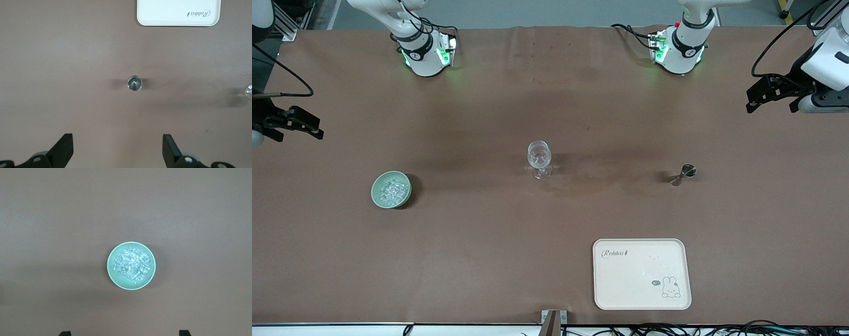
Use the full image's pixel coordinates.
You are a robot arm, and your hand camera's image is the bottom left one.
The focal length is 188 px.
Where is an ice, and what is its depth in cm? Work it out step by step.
Position in the image: (132, 263)
Edges: (119, 254), (148, 273)
Span in pixels = √((148 - 119)² + (273 - 254)²) = 35 px
True span ≈ 9.6 cm
Depth = focal length · true span / span in pixels = 188 · 9.6 / 35 = 51.6 cm
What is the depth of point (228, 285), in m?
0.573
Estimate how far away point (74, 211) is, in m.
0.550
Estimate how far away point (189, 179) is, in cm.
53.8
